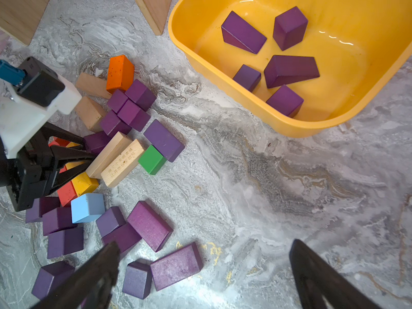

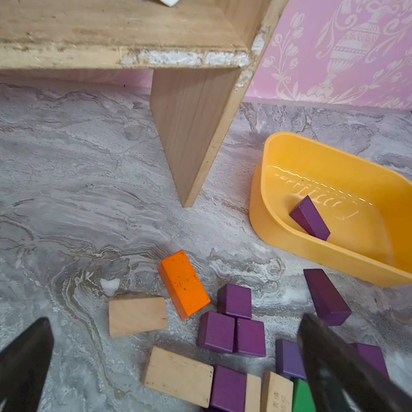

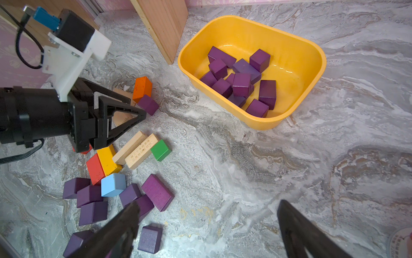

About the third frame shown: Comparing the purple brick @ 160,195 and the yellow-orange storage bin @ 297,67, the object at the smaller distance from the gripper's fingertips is the purple brick.
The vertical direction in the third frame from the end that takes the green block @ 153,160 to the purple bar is down.
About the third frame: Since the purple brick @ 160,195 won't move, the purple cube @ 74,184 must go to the right in the image to meet it.
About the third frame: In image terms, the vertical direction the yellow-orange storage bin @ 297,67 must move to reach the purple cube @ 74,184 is down.
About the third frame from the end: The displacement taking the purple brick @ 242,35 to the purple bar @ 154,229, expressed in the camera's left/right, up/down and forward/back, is 12 centimetres left, 25 centimetres down and 3 centimetres back.
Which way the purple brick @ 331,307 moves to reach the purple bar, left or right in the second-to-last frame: left.
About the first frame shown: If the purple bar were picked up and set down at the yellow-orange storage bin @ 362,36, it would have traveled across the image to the right.
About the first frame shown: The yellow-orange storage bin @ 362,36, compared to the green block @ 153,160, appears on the right side in the image.
